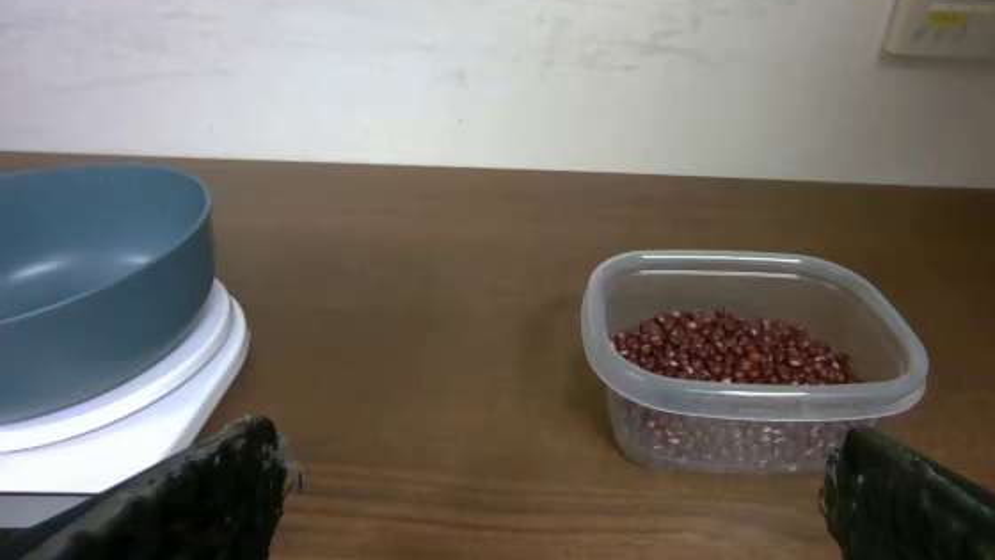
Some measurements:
distance from camera to the bowl located at (103, 223)?
Answer:
about 34.6 cm
Tool tip moves 7 cm along its heading. Still short of the scale located at (80, 447) afterwards? Yes or no?
Answer:
yes
Tell me whether the scale located at (80, 447) is left or right of the end effector.
Answer:
left
How far should the hand move laterally to line up with the bowl located at (103, 223)?
Answer:
left: 28.0 cm
